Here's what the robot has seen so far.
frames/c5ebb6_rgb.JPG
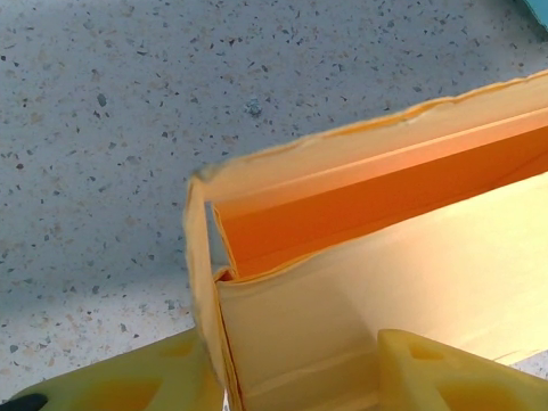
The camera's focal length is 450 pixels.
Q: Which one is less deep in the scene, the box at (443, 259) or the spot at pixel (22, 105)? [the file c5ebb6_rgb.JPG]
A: The box at (443, 259)
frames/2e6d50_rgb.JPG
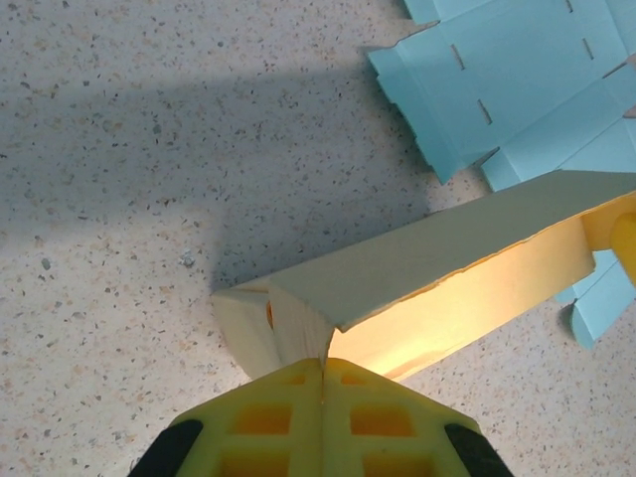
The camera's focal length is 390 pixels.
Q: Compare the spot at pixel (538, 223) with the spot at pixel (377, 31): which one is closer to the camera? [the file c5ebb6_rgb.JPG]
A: The spot at pixel (538, 223)
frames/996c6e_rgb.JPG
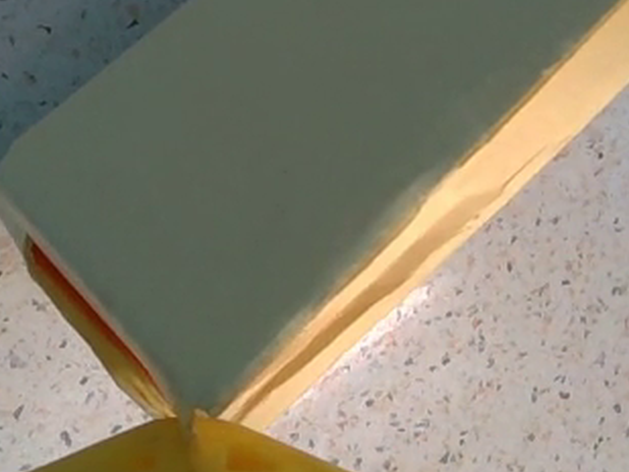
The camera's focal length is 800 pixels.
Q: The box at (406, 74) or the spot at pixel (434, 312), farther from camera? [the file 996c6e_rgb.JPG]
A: The spot at pixel (434, 312)
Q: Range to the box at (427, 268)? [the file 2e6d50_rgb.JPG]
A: 115 mm
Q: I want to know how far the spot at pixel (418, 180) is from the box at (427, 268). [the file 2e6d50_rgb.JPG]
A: 160 mm
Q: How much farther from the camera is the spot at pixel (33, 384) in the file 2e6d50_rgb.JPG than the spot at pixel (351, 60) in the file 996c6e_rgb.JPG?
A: 72 mm
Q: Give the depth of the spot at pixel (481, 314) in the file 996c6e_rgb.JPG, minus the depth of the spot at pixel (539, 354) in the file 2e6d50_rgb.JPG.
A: -43 mm
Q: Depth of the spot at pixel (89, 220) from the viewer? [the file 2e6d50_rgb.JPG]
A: 190 mm
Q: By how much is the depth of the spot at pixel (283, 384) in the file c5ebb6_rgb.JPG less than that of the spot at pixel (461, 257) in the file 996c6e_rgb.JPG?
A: 154 mm
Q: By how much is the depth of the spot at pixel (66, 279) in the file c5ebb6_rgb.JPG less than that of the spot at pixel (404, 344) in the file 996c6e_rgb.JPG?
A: 61 mm
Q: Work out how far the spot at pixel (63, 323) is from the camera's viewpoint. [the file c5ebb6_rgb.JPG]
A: 176 mm
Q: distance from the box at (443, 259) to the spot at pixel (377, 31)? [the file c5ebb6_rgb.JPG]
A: 151 mm
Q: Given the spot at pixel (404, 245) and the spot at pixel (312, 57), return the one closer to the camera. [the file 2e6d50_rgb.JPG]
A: The spot at pixel (404, 245)
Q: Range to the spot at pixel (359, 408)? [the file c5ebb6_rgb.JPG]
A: 91 mm
